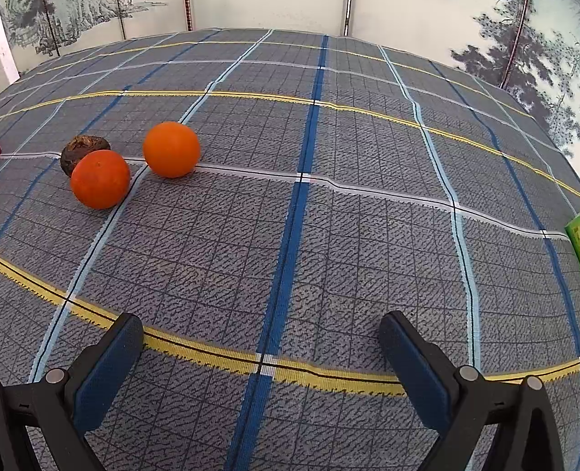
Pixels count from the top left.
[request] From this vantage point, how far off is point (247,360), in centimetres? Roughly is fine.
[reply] 10 cm.
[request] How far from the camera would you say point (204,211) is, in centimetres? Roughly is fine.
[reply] Estimated at 15 cm.
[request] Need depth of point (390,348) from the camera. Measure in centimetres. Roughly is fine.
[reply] Point (390,348) sits about 10 cm away.
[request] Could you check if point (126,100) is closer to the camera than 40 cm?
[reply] Yes.
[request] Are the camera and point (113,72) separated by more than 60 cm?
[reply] No.
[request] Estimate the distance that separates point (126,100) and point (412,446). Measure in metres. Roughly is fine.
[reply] Around 0.35 m, point to point.
